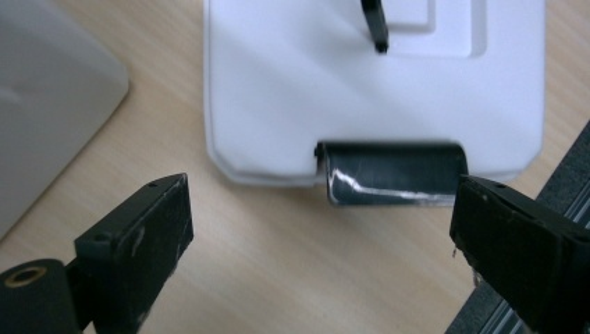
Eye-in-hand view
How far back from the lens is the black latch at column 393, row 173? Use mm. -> 137 millimetres
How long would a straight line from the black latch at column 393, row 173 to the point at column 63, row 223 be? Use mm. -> 178 millimetres
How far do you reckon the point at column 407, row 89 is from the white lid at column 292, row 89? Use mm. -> 58 millimetres
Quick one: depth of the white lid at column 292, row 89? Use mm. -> 150 millimetres
